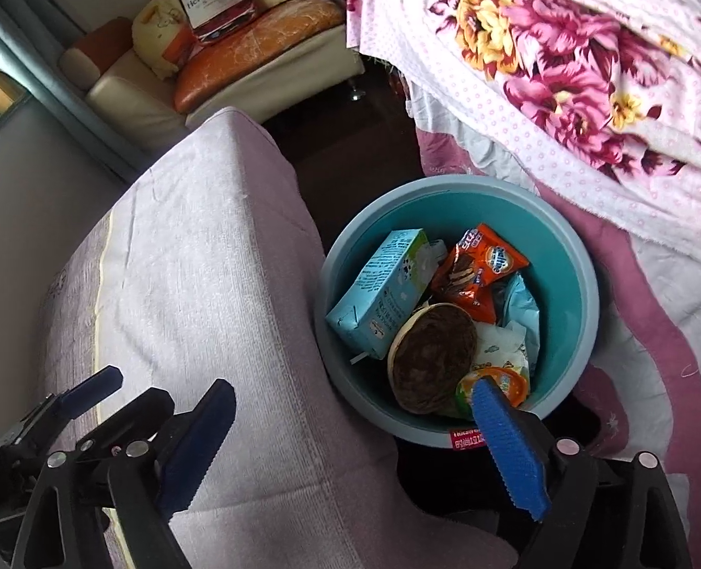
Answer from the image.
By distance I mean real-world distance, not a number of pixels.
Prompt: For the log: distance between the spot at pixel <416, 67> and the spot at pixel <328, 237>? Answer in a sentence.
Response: distance from the spot at pixel <416, 67> to the spot at pixel <328, 237> is roughly 612 millimetres

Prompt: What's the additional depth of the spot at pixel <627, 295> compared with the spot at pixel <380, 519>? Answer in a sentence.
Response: The front-to-back separation from the spot at pixel <380, 519> back to the spot at pixel <627, 295> is 30 millimetres.

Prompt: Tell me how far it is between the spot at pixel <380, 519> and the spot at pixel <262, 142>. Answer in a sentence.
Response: Measured in 3D, the distance from the spot at pixel <380, 519> to the spot at pixel <262, 142> is 484 millimetres.

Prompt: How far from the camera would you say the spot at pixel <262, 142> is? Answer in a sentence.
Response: In this image, the depth of the spot at pixel <262, 142> is roughly 442 millimetres.

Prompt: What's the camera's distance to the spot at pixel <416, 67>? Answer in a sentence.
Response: The spot at pixel <416, 67> appears at a camera distance of 376 millimetres.

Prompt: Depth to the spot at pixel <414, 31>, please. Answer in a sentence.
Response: From the look of it, the spot at pixel <414, 31> is 326 millimetres from the camera.

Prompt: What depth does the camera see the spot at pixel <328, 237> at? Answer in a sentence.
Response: Relative to the camera, the spot at pixel <328, 237> sits at a depth of 941 millimetres.

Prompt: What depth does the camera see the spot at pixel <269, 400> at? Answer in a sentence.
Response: The spot at pixel <269, 400> is at a depth of 194 millimetres.

